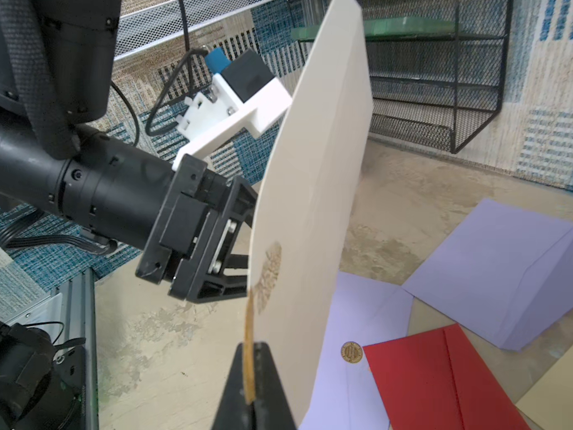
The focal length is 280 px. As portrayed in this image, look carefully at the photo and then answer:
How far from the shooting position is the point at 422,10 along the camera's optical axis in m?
0.523

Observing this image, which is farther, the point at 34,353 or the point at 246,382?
the point at 34,353

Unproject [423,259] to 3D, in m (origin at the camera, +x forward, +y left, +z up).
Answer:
(0.439, -0.195, -0.059)

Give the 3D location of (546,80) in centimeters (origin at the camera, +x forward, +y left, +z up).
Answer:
(45.5, -37.2, 18.3)

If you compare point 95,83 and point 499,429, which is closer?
point 95,83

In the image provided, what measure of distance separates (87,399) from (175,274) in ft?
1.302

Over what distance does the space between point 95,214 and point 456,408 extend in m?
0.356

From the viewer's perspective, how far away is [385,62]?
63.0cm

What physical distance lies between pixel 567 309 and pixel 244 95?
0.385m

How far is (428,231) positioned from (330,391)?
0.278 m

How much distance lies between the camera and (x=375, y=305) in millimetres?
399

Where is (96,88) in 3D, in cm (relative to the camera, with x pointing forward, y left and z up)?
(12.1, 9.1, 5.6)

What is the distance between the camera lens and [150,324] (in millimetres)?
455

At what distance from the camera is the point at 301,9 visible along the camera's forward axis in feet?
2.251

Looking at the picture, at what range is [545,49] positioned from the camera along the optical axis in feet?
1.440

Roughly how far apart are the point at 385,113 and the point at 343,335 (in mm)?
511

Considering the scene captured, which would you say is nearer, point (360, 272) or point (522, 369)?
point (522, 369)

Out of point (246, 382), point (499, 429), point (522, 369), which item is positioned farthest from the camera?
point (522, 369)

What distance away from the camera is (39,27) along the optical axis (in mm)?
98

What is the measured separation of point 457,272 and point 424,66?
37.5cm

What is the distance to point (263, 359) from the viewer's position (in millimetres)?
87

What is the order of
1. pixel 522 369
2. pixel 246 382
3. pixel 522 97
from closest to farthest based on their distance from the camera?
pixel 246 382, pixel 522 369, pixel 522 97

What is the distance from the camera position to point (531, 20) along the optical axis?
433 millimetres
